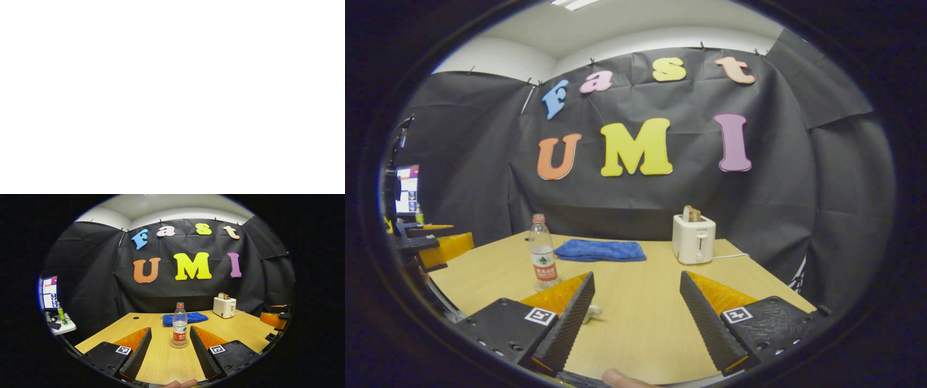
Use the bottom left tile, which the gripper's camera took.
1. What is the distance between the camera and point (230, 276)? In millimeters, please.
Its depth is about 679 millimeters.
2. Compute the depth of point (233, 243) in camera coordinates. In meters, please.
Maybe 0.641 meters.
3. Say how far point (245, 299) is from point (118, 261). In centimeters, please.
Around 146.5 centimeters, point to point.
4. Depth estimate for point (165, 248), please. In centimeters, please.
It's roughly 75.4 centimeters from the lens.
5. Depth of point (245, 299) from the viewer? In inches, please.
Its depth is about 25.6 inches.
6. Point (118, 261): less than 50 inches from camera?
Yes
